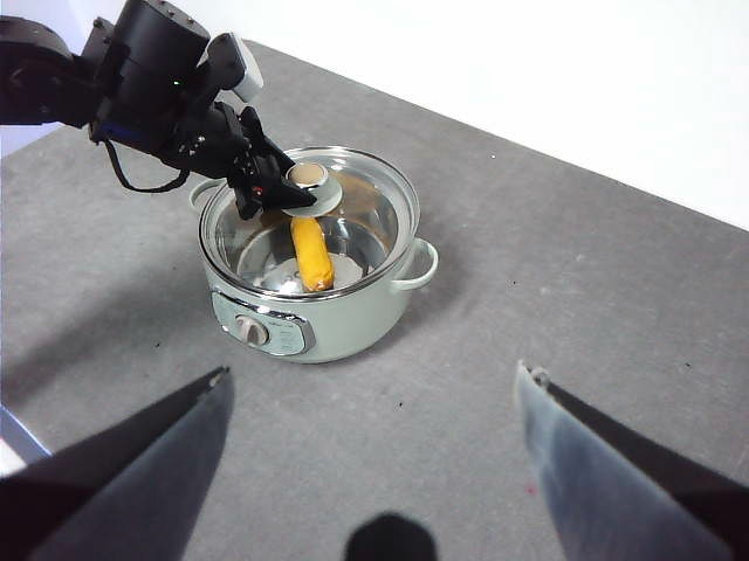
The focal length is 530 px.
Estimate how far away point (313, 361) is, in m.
0.589
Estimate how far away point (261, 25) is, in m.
1.075
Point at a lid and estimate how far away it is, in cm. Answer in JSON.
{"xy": [370, 227], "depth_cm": 66.0}
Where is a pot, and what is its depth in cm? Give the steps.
Position in the image: (263, 309)
Endpoints: (211, 293), (418, 217)
Size in pixels = √((418 - 211)² + (293 - 217)²) = 221 px
Real size ≈ 23.5 cm
Distance = focal length · real size / size in pixels = 530 · 23.5 / 221 = 56.4 cm
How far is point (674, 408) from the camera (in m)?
0.594
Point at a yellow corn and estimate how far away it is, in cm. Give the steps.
Position in the image: (316, 268)
Endpoints: (296, 256), (326, 250)
Size in pixels = √((326 - 296)² + (256 - 250)²) = 31 px
Real size ≈ 3.5 cm
Distance = focal length · real size / size in pixels = 530 · 3.5 / 31 = 59.8 cm
